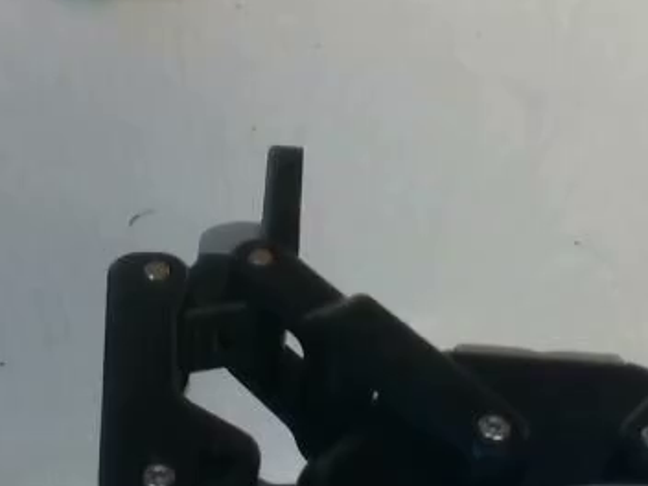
> Need depth of the spot at pixel x=56, y=350 from the camera. [cm]
62.2 centimeters
> Need depth of the spot at pixel x=634, y=157 from the camera. [cm]
55.3 centimeters
> Need depth of the spot at pixel x=407, y=277 from the camera. [cm]
59.2 centimeters
> Need depth of the spot at pixel x=580, y=273 from the camera. [cm]
58.9 centimeters
> Need depth of the spot at pixel x=6, y=332 from the camera. [cm]
61.6 centimeters
